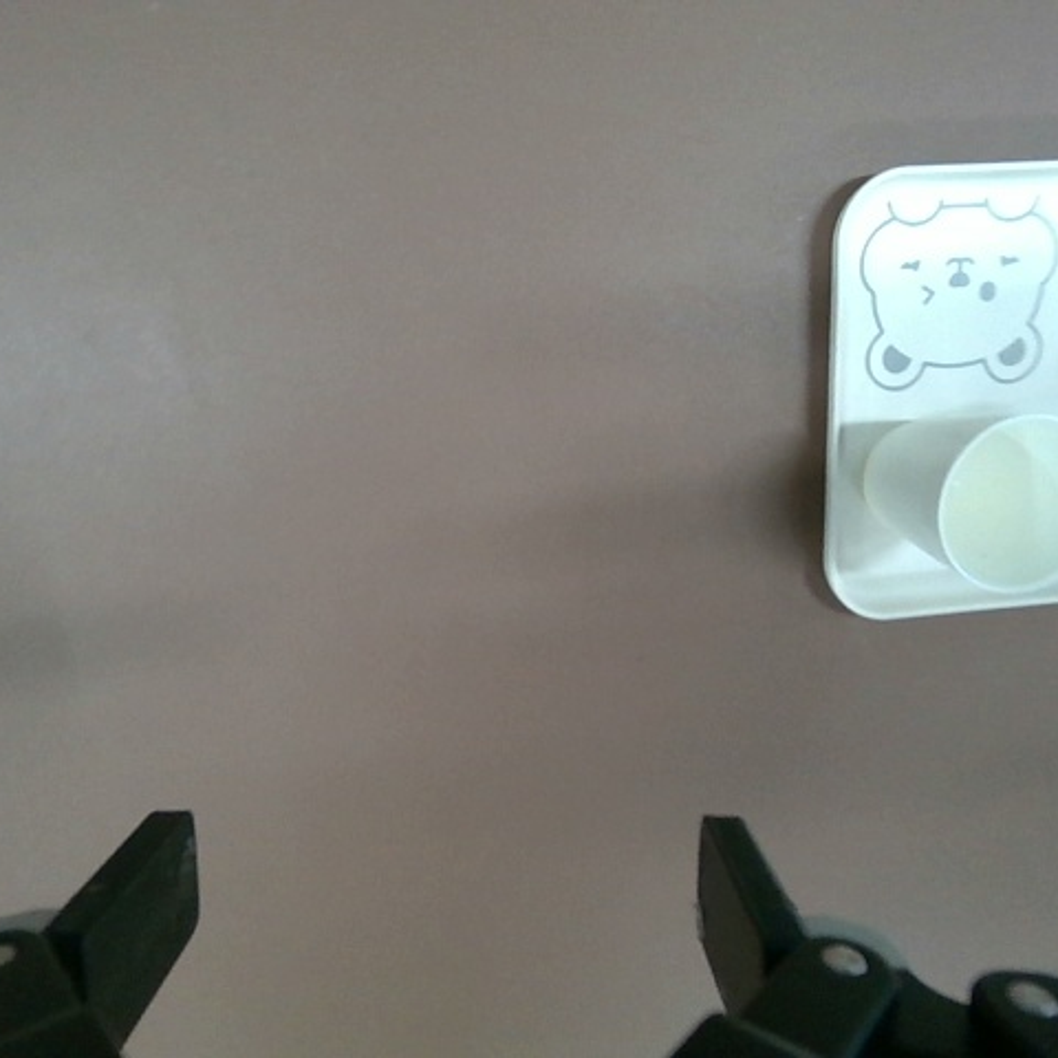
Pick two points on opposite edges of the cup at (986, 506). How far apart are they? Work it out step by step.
Actual size: about 7.4 cm
Endpoints: (983, 419), (990, 589)
Size in pixels = sqrt((990 - 983)^2 + (589 - 419)^2) = 170 px
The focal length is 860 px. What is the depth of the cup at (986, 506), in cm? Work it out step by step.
Distance from the camera = focal length * actual size / size in pixels = 860 * 7.4 / 170 = 37.4 cm
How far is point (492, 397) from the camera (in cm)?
41.1
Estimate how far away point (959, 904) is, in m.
0.503
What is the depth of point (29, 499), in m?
0.399
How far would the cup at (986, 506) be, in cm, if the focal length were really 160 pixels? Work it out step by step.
Distance from the camera = focal length * actual size / size in pixels = 160 * 7.4 / 170 = 7.0 cm
